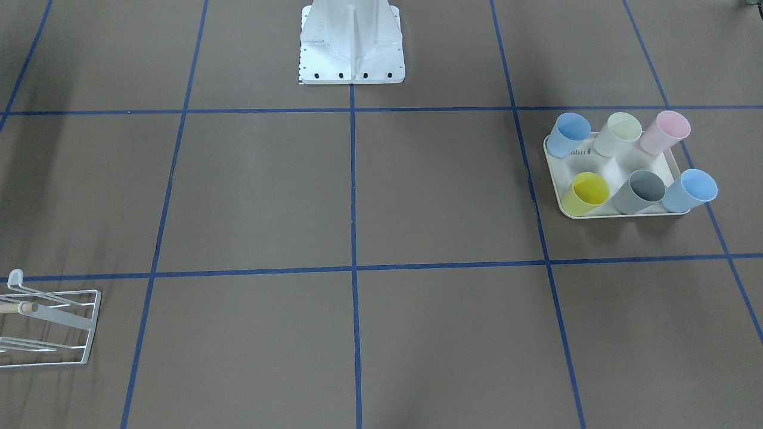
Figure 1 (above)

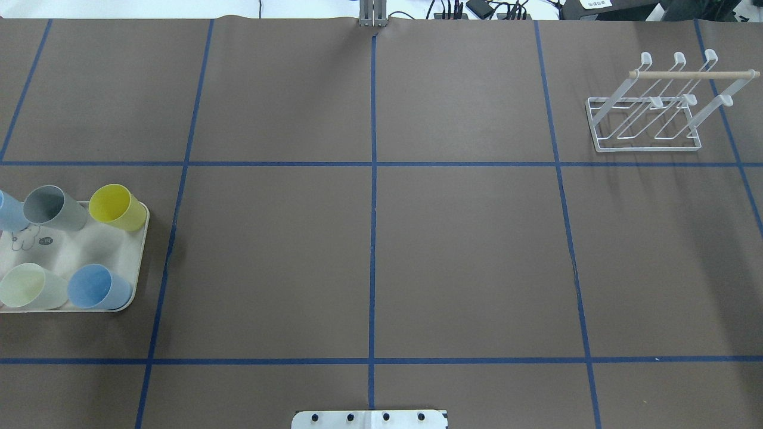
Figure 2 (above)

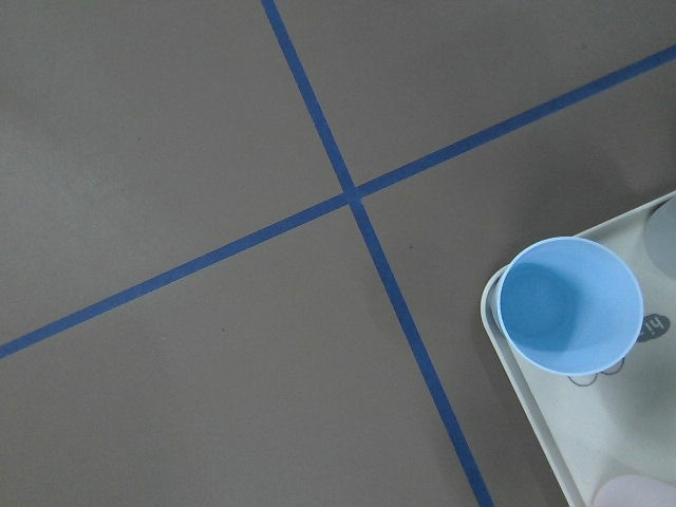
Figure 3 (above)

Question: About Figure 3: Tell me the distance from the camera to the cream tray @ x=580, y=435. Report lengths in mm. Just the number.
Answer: 339

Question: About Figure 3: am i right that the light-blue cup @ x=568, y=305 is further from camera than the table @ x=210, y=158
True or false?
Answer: false

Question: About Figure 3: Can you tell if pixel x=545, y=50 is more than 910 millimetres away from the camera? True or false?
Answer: false

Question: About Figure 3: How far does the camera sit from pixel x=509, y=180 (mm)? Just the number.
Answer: 367

